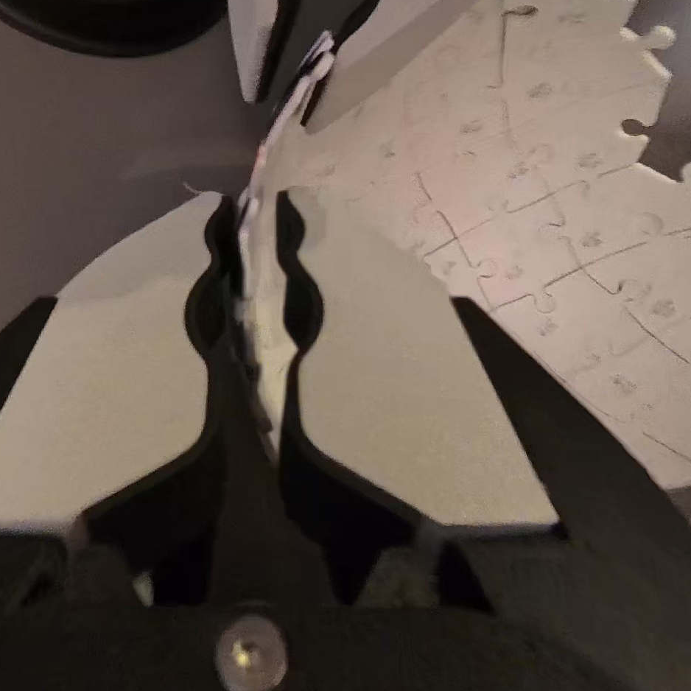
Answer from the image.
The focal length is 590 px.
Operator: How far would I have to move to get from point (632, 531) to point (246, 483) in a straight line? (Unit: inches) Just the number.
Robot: 4.5
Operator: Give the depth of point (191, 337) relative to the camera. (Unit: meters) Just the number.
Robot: 0.086
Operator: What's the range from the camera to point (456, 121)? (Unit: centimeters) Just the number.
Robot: 16.3
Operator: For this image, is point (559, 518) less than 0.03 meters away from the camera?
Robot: Nope.
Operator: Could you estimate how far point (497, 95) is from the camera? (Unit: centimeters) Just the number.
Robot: 16.1
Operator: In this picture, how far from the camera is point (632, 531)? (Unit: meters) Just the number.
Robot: 0.072
